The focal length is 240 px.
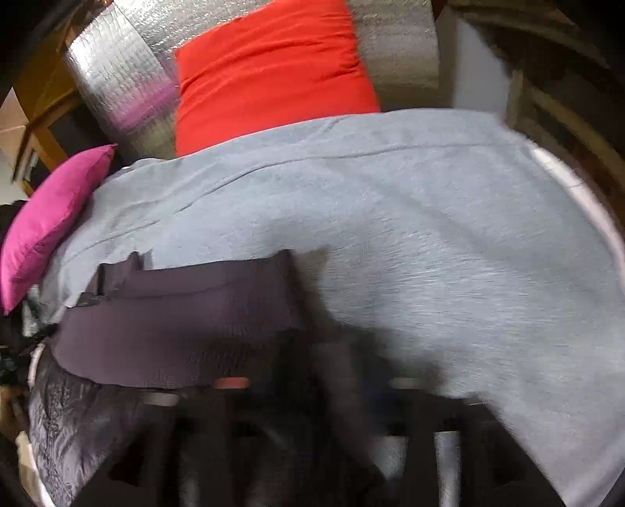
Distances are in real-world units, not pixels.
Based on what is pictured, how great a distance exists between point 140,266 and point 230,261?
0.114 metres

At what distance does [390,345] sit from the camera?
0.387ft

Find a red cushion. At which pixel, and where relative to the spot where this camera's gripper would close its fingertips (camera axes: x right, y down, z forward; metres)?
(270, 70), offset (-0.081, -0.379, 0.166)

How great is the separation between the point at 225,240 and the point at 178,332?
0.088 m

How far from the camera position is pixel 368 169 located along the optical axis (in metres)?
0.197

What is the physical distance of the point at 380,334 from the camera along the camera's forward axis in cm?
12.3

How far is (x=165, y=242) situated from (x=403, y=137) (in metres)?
0.277

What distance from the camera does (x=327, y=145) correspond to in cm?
23.2

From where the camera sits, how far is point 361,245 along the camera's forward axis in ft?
0.510

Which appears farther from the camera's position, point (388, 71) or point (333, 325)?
point (388, 71)

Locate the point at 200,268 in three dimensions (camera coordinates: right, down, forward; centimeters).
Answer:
(-8.9, -0.3, 16.8)

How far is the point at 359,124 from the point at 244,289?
233mm

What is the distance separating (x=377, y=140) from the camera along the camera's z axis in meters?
0.220

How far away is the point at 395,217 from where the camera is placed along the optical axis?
0.162 m

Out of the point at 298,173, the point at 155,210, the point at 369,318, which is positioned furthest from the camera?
the point at 155,210

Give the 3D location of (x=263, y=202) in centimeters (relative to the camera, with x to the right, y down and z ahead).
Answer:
(-4.8, -6.2, 20.5)

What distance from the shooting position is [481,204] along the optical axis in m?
0.149

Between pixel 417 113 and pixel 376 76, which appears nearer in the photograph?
pixel 417 113

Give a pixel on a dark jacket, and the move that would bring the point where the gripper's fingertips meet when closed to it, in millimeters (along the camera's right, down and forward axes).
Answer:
[164, 328], offset (-105, 1, 8)

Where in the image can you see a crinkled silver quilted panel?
(117,74)
